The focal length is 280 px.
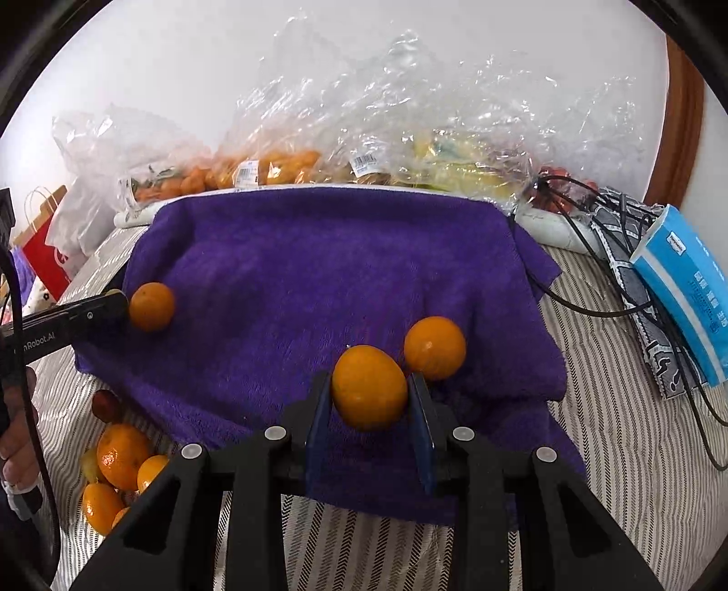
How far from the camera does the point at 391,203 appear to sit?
22.1 cm

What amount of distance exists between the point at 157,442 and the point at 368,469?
138mm

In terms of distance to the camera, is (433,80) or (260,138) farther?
(260,138)

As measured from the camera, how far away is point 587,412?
12.3 centimetres

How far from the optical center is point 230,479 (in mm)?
61

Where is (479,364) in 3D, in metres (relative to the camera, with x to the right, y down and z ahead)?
(0.060, 0.030, 0.143)

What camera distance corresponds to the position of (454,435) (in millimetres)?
75

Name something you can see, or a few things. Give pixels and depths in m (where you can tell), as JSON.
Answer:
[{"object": "purple towel", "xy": [319, 264], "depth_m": 0.211}, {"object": "blue tissue pack", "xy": [683, 291]}, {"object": "large orange", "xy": [151, 306], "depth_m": 0.159}]

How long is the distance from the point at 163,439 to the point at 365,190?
241mm

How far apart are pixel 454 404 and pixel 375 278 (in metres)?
0.104

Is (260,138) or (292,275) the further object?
(260,138)

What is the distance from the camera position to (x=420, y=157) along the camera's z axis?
0.757 feet

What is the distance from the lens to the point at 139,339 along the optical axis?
6.60 inches

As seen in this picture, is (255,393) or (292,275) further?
(292,275)

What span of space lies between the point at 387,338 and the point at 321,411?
79 millimetres

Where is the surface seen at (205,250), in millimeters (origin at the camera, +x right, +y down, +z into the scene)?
(-161, -58, 239)

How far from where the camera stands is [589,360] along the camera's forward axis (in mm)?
145

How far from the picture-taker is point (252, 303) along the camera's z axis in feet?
0.618
